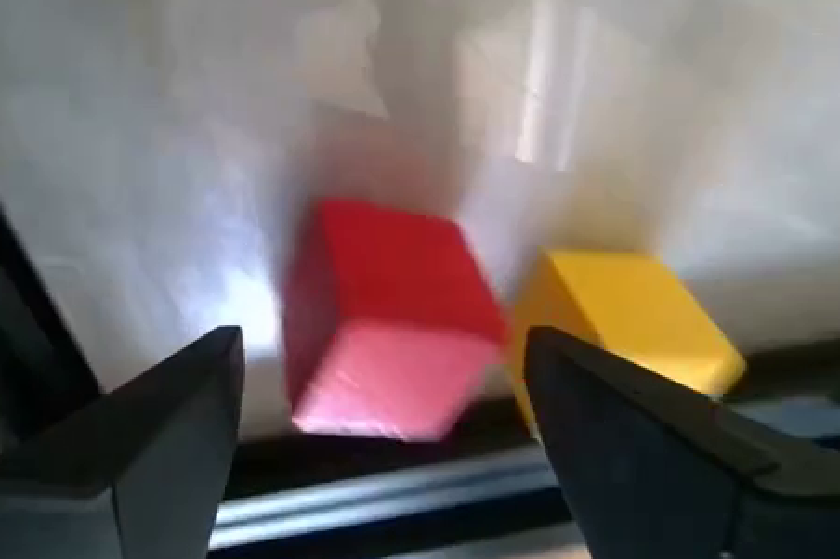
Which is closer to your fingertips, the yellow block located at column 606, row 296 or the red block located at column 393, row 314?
the red block
